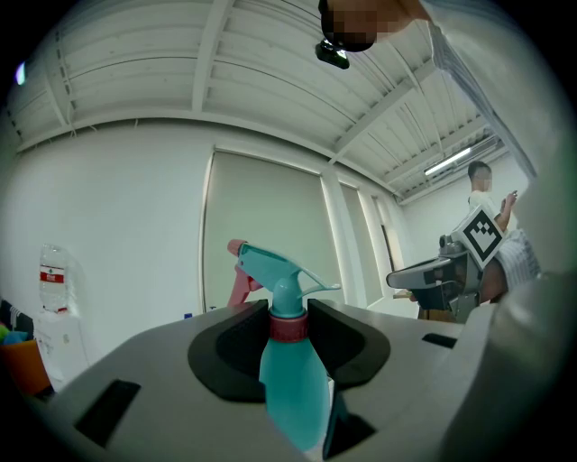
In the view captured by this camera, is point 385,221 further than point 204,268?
Yes

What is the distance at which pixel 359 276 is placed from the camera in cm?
157.4

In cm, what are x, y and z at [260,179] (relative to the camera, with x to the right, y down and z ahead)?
(-33.3, -62.3, 151.3)

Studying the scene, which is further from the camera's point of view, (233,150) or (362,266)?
(362,266)

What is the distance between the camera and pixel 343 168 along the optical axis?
2211 mm

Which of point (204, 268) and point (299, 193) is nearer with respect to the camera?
point (204, 268)

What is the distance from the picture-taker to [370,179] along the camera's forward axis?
244.4 cm

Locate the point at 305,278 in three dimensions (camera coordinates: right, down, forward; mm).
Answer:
(177, 492, 1397)

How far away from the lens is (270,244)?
4.376 ft

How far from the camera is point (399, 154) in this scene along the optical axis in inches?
78.01

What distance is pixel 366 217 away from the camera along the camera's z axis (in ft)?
7.788

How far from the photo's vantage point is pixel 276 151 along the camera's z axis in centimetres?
155.5

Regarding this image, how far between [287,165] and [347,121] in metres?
1.055

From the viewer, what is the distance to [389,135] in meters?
1.612

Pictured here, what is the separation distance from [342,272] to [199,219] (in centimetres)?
167.6

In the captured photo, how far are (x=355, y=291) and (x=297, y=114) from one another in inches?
90.48

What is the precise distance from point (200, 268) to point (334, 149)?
2.302 metres
